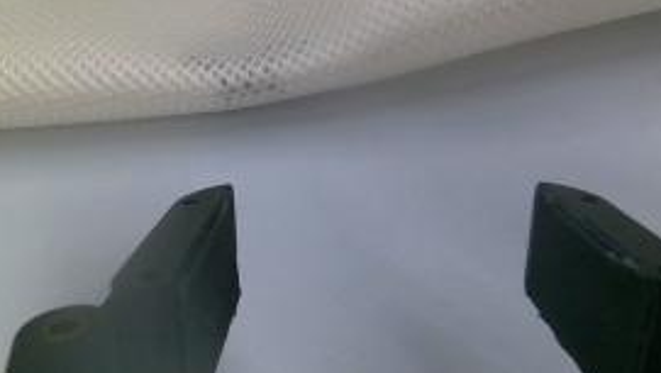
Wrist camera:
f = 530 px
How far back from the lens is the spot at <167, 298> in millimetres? 69 mm
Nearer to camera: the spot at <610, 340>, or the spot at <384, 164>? The spot at <610, 340>
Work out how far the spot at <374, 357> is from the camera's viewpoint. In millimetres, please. 140 mm
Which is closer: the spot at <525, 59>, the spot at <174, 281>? The spot at <174, 281>
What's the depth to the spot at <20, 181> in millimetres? 187 mm
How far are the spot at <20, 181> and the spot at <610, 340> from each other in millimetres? 188 mm
